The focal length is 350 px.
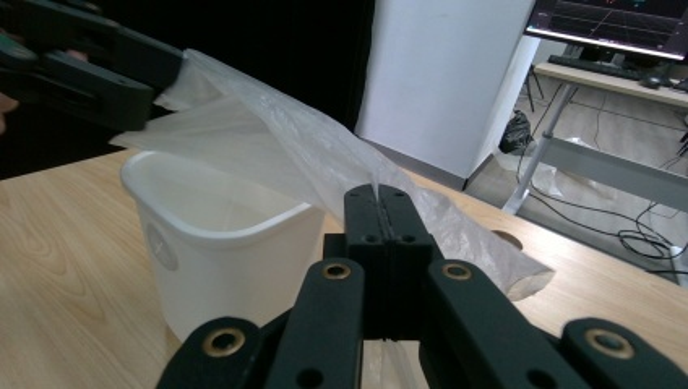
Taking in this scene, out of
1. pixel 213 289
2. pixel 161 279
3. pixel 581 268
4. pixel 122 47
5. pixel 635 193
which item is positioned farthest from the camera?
pixel 635 193

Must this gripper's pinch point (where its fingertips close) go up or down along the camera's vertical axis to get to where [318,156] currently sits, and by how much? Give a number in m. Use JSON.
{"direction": "up", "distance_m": 0.023}

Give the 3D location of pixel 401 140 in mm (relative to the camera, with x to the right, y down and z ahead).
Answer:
(336, -310, 2027)

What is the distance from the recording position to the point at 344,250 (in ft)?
0.279

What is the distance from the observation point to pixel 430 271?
70 millimetres

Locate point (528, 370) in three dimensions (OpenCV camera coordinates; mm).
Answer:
(24, 23, 46)

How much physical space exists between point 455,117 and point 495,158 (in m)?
0.677

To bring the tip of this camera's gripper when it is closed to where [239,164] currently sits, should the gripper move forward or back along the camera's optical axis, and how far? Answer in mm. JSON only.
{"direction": "forward", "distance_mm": 67}

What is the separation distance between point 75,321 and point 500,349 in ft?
1.207

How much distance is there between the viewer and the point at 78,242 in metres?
0.381

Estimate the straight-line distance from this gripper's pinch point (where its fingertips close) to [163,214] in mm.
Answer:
139

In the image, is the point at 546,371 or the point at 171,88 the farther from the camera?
the point at 171,88

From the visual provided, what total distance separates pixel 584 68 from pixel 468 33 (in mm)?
515

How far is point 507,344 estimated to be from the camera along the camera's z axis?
50 mm

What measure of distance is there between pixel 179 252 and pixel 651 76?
1.733m

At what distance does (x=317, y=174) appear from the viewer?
15.2 cm

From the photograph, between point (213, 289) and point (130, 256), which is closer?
point (213, 289)

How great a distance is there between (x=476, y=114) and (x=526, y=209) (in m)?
0.567

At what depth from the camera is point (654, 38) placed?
138.0 centimetres

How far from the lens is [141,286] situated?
343 millimetres

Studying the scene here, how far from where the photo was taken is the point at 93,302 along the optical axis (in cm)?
32.0

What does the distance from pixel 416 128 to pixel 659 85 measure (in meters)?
1.011

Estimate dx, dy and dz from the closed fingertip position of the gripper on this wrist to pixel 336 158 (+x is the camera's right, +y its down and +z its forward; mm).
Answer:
(-12, -22, 37)

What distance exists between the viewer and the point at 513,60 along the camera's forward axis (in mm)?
1638

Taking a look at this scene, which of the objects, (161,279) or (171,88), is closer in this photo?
(171,88)

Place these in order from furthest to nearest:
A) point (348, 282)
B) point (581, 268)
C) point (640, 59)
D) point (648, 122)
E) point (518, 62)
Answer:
point (648, 122)
point (518, 62)
point (640, 59)
point (581, 268)
point (348, 282)

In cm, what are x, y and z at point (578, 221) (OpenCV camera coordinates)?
(120.8, 13.9, 179.9)
